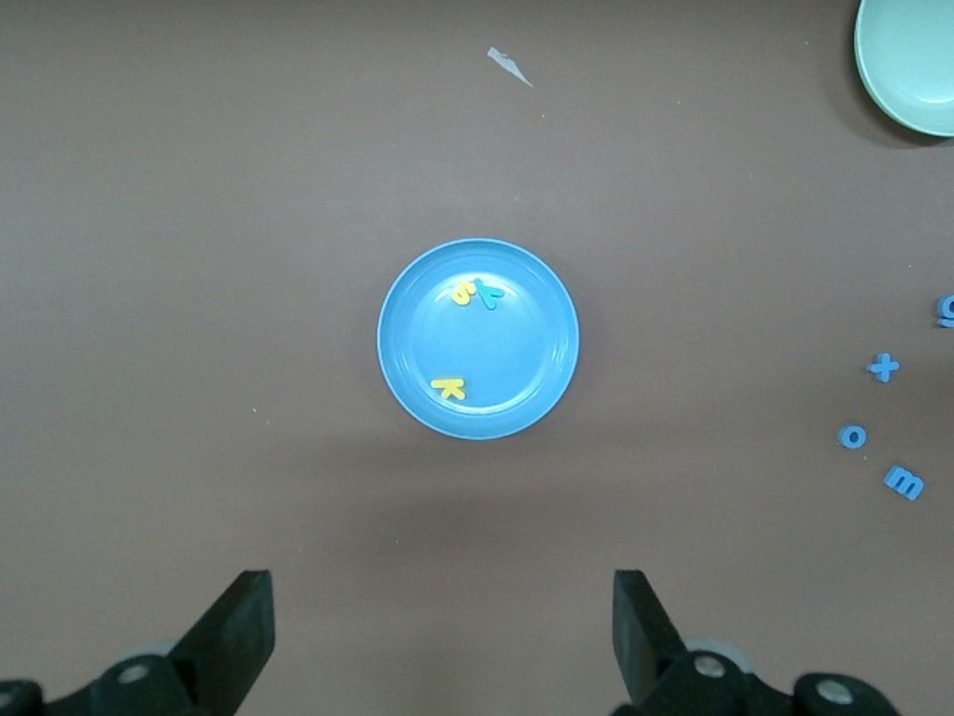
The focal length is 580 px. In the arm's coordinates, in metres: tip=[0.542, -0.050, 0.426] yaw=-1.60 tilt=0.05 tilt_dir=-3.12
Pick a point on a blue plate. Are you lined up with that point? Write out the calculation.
Blue plate: pixel (479, 328)
Where the gripper would land: (470, 370)
Error right in the image: about 0.009 m
Error up in the image: about 0.041 m
Image right, in the arm's axes = (cos(yaw), sin(yaw)) = (cos(-1.60), sin(-1.60)) = (-0.029, -1.000)
Image up, in the arm's axes = (-sin(yaw), cos(yaw)) = (1.000, -0.029)
Move = error right * image right + error up * image up = 0.009 * (-0.029, -1.000) + 0.041 * (1.000, -0.029) = (0.041, -0.010) m
New position = tip + move = (0.542, -0.050) + (0.041, -0.010) = (0.583, -0.060) m
Distance to move = sqrt(0.041^2 + (-0.010)^2) = 0.042 m
Lined up (within 0.02 m)? 0.042 >= 0.02, so no
